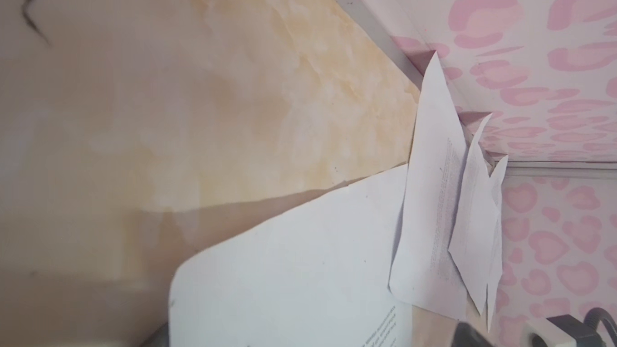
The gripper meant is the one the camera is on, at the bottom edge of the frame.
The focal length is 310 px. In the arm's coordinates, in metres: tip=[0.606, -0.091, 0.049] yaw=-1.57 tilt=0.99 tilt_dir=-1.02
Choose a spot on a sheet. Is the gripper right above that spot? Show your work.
Sheet: pixel (292, 328)
Going straight down, the gripper lands at: (231, 306)
Gap right in the picture ≈ 0.035 m
Gap up in the picture ≈ -0.022 m
Picture right, in the arm's axes = (cos(yaw), sin(yaw)) = (cos(-1.57), sin(-1.57)) = (0.001, -1.000)
Picture up, in the arm's axes = (-sin(yaw), cos(yaw)) = (1.000, 0.001)
Move = gap right × picture right + gap up × picture up = 0.035 × (0.001, -1.000) + (-0.022) × (1.000, 0.001) = (-0.022, -0.035) m
Goal = tip + move = (0.606, -0.091) + (-0.022, -0.035) = (0.584, -0.126) m
Length of the move = √((-0.022)² + (-0.035)²) = 0.041 m
Lined up (within 0.02 m)? 0.041 ≥ 0.02, so no
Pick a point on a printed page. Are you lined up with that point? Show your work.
Printed page: pixel (425, 276)
Going straight down, the gripper lands at: (231, 306)
Gap right in the picture ≈ 0.229 m
Gap up in the picture ≈ -0.055 m, after correcting for the viewing angle (in raw pixels, the point is above the landing spot)
Picture right, in the arm's axes = (cos(yaw), sin(yaw)) = (cos(-1.57), sin(-1.57)) = (0.001, -1.000)
Picture up, in the arm's axes = (-sin(yaw), cos(yaw)) = (1.000, 0.001)
Move = gap right × picture right + gap up × picture up = 0.229 × (0.001, -1.000) + (-0.055) × (1.000, 0.001) = (-0.055, -0.229) m
Goal = tip + move = (0.606, -0.091) + (-0.055, -0.229) = (0.551, -0.320) m
Length of the move = √((-0.055)² + (-0.229)²) = 0.236 m
Lined up (within 0.02 m)? 0.236 ≥ 0.02, so no
